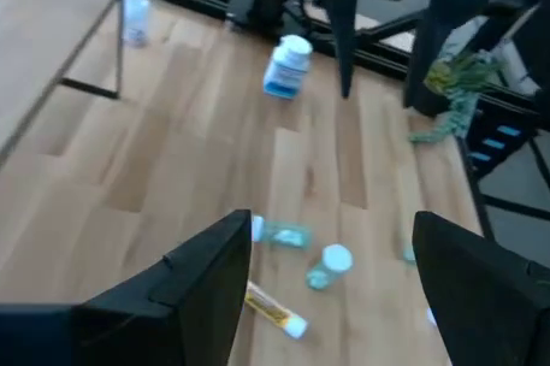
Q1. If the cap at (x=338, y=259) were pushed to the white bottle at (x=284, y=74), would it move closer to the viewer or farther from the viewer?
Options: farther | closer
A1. farther

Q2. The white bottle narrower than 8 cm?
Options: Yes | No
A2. Yes

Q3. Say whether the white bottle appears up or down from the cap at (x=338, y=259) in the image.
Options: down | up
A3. up

